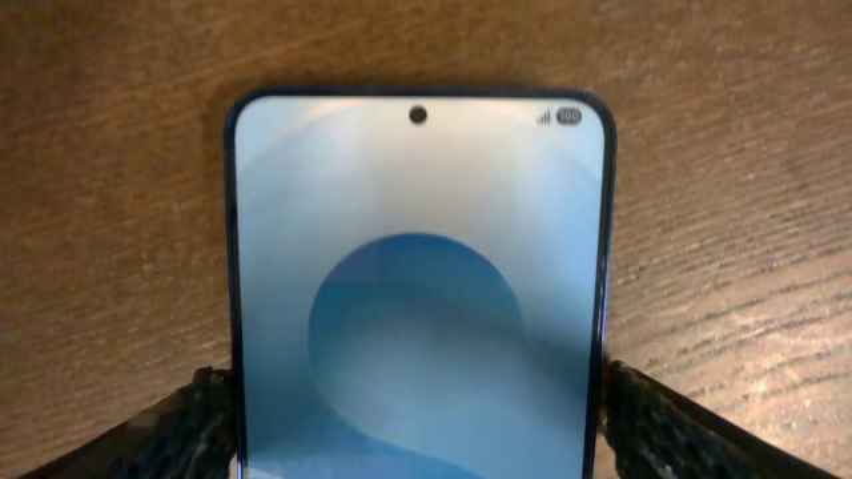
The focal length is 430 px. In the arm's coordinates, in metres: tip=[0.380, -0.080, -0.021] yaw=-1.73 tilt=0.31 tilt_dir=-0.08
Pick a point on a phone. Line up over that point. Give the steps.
Phone: pixel (420, 293)
Spot straight below the gripper: (422, 393)
Error right in the image ≈ -0.001 m
Error up in the image ≈ 0.025 m
Image right, in the arm's axes = (cos(yaw), sin(yaw)) = (cos(-1.73), sin(-1.73)) = (-0.159, -0.987)
Image up, in the arm's axes = (-sin(yaw), cos(yaw)) = (0.987, -0.159)
Move = error right · image right + error up · image up = -0.001 · (-0.159, -0.987) + 0.025 · (0.987, -0.159) = (0.025, -0.003) m
Target = tip + move = (0.380, -0.080) + (0.025, -0.003) = (0.405, -0.083) m
Distance to move = √(0.025² + (-0.003)²) = 0.025 m
Lined up before the move (within 0.02 m)? 0.025 ≥ 0.02, so no
